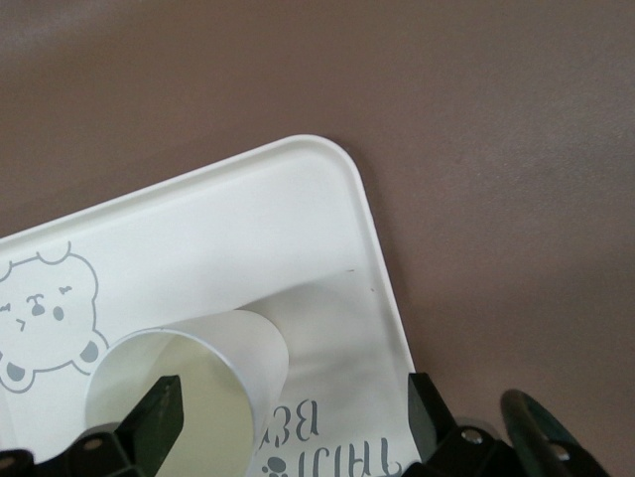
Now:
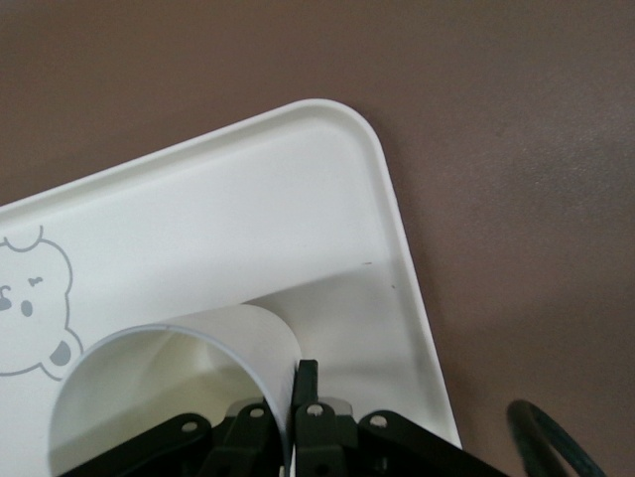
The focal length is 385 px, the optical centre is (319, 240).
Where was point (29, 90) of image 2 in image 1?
[55, 124]
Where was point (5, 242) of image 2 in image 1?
[37, 257]
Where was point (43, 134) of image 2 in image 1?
[68, 162]
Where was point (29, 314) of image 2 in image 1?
[60, 318]
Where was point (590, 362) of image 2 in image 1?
[534, 349]
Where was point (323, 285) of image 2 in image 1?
[314, 289]
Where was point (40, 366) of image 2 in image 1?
[71, 363]
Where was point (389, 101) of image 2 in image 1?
[366, 134]
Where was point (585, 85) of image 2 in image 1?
[527, 121]
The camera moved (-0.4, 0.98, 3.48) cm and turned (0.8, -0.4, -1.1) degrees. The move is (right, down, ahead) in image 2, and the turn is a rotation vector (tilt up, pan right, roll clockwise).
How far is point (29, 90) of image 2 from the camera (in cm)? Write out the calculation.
Same point in image 1: (55, 124)
Lens distortion: small
Without the rotation = (55, 124) rotated by (-0.8, 0.4, 1.1) degrees = (62, 125)
Shift in y = 125 - 90 = 35 px
Pixels from centre = 125 - 240 = -115 px
Depth = (focal length · move down - pixels from centre · move ahead) / shift = (385 · 0.98 - (-115) · 3.48) / 35 = (377.3 - (-400.2)) / 35 = 777.5 / 35 = 22.2 cm
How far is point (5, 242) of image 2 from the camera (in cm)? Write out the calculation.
Same point in image 1: (37, 257)
Lens distortion: small
Without the rotation = (37, 257) rotated by (-0.8, 0.4, 1.1) degrees = (41, 257)
Shift in x = 41 - 5 = 36 px
Pixels from centre = 41 - 319 = -278 px
Depth = (focal length · move right - pixels from centre · move ahead) / shift = (385 · (-0.4) - (-278) · 3.48) / 36 = (-154 - (-967.44)) / 36 = 813.44 / 36 = 22.6 cm
